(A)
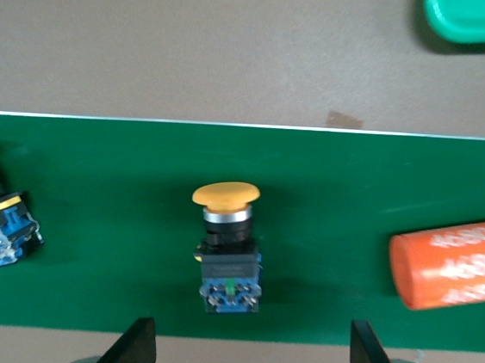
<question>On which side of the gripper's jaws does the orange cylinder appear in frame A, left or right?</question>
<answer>right</answer>
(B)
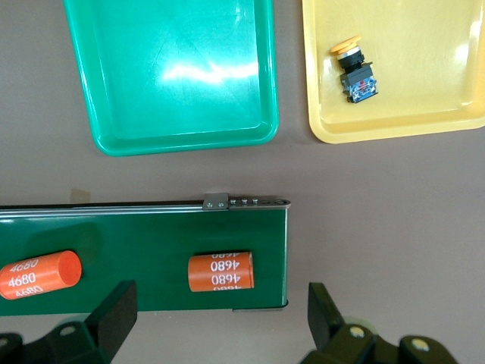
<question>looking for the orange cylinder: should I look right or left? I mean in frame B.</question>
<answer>left</answer>
